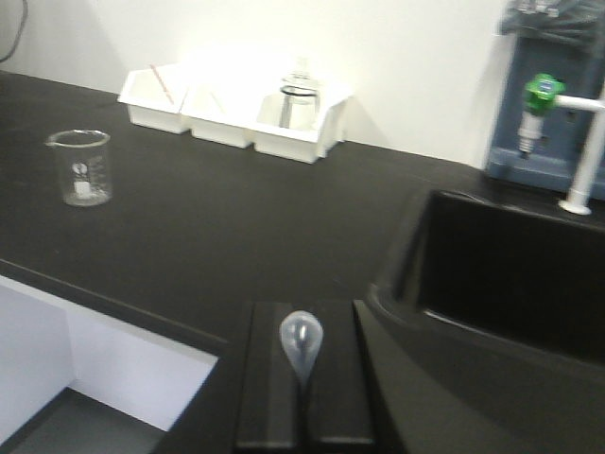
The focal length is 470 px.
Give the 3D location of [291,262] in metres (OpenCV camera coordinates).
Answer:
(-0.016, 0.065, 0.611)

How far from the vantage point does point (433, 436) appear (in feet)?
0.230

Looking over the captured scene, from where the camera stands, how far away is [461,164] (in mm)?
1046

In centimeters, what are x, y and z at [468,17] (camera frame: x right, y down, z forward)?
(33.0, -39.3, 94.5)

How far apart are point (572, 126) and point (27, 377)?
50.77 inches

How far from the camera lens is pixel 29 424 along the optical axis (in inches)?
45.93

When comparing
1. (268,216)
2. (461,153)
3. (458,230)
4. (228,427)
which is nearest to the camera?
(228,427)

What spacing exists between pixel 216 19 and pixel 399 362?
1.173m

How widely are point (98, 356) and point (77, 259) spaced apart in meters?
0.701

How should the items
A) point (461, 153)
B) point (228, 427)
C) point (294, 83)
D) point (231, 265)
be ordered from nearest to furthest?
1. point (228, 427)
2. point (231, 265)
3. point (294, 83)
4. point (461, 153)

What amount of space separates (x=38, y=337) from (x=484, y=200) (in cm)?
102.1

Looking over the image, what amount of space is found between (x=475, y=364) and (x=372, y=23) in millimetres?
785

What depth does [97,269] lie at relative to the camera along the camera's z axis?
1.832ft

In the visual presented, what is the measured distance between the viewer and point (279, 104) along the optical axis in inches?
40.96

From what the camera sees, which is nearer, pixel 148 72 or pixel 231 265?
pixel 231 265

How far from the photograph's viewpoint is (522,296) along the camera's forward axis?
838 millimetres

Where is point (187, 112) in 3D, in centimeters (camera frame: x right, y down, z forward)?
(-24.8, -21.6, 100.1)

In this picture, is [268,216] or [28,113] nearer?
[268,216]

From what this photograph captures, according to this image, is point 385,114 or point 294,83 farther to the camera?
point 385,114

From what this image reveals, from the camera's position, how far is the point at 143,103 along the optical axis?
3.384 feet

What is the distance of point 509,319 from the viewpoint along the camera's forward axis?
861 mm

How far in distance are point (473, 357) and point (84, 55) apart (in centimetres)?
127.8

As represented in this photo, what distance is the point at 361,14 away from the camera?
39.91 inches
